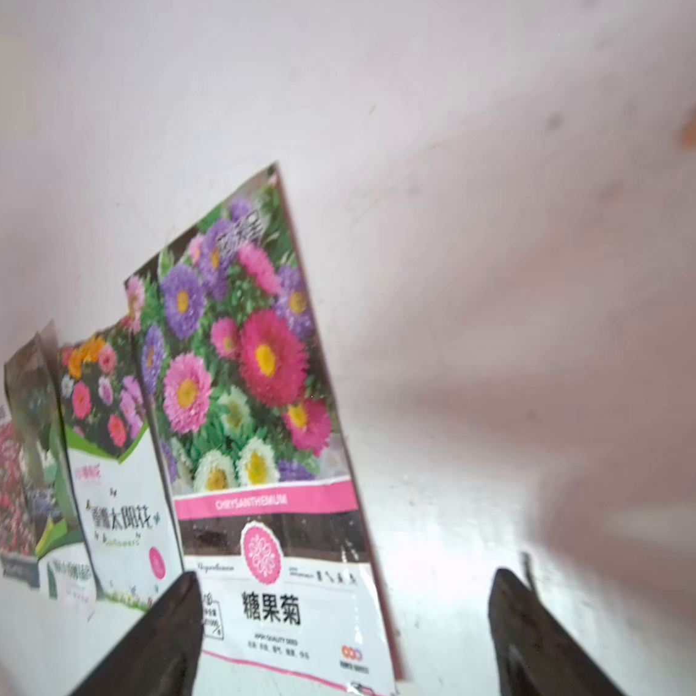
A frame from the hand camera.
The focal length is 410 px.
Suppose you drive the end effector forward by 50 mm. Would you still come up short of the chrysanthemum packet at column 239, row 399?
A) Yes
B) No
A)

The chrysanthemum packet at column 239, row 399, left of the hand or right of it?
A) right
B) left
B)

